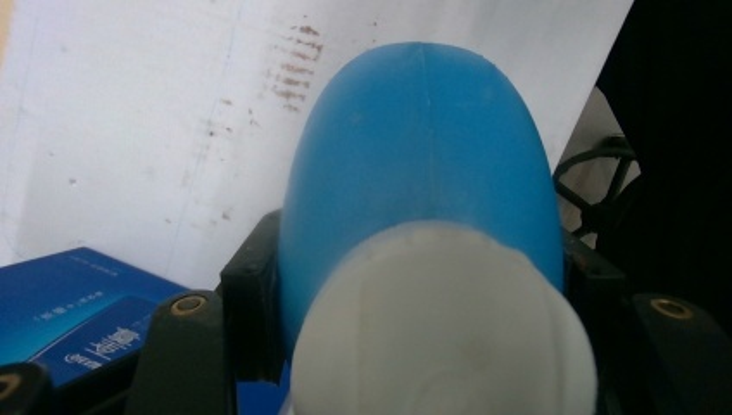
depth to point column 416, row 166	6.9 cm.
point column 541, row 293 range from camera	5.5 cm.
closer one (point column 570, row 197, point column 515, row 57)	Point column 515, row 57.
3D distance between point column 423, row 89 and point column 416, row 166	1.9 cm.
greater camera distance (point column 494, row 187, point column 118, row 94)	Point column 118, row 94.
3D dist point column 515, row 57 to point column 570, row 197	63.5 cm.
